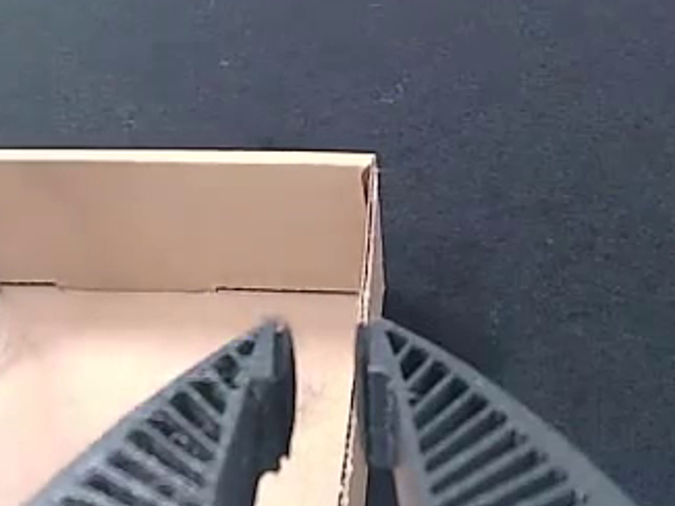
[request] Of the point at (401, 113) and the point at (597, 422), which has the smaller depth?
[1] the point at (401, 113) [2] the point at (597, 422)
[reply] 2
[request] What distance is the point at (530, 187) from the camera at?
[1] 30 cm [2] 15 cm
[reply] 1
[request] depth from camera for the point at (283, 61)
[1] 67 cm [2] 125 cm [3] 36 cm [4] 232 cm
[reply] 3
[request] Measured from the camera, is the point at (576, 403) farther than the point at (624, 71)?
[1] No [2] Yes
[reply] 1
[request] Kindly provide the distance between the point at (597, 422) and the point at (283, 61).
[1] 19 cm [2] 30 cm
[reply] 1
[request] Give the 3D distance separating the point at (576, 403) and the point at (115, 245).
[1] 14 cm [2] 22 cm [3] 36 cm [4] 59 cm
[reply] 1
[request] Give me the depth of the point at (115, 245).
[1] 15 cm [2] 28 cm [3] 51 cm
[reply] 2
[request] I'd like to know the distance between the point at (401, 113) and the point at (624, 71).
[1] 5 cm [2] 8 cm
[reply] 2
